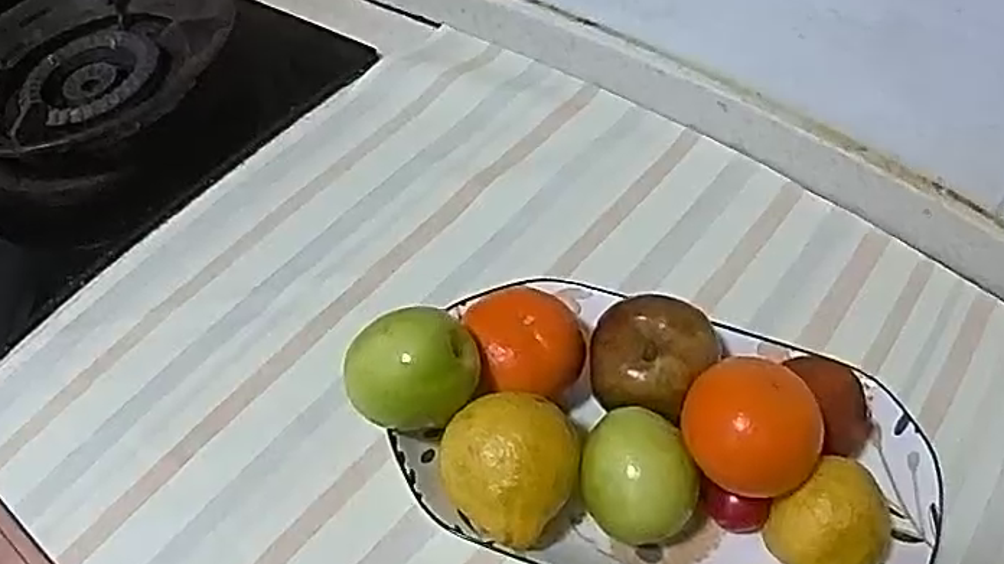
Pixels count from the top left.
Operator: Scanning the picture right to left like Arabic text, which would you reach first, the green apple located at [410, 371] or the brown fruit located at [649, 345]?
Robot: The brown fruit.
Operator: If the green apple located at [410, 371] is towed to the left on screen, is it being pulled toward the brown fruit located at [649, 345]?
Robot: No.
